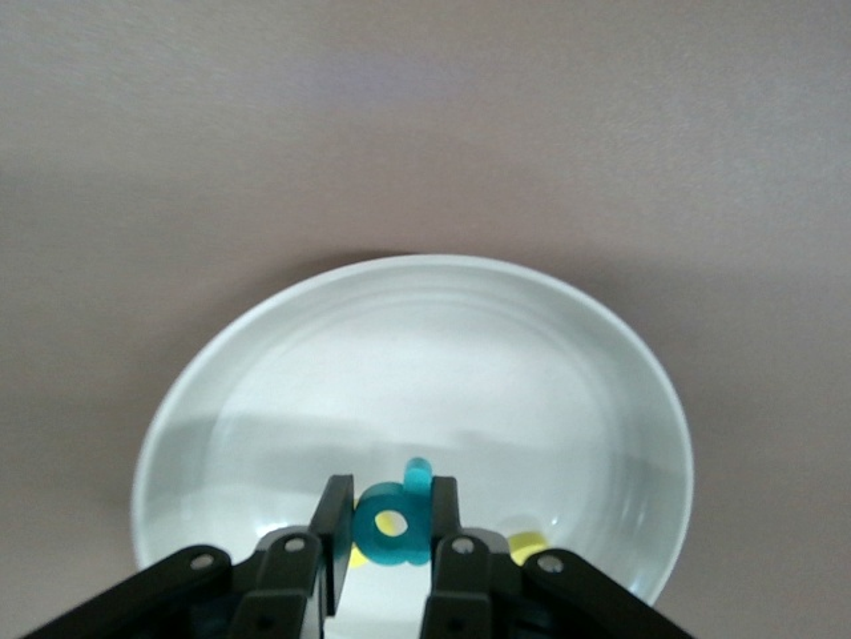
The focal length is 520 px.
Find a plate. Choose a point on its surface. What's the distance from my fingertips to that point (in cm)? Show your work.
Where the fingertips would meet: at (395, 509), depth ≈ 16.4 cm
Plate: at (474, 365), depth ≈ 18.9 cm
Ahead = object depth - fingertip depth = 18.9 - 16.4 = 2.5 cm
Right of the fingertips ≈ 2.7 cm
Down from the fingertips ≈ -4.4 cm
Distance = √(ahead² + right² + down²) = √(2.5² + 2.7² + (-4.4)²) = 5.7 cm
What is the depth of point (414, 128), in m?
0.170
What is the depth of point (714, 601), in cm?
24.0
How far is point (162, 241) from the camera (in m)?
0.172
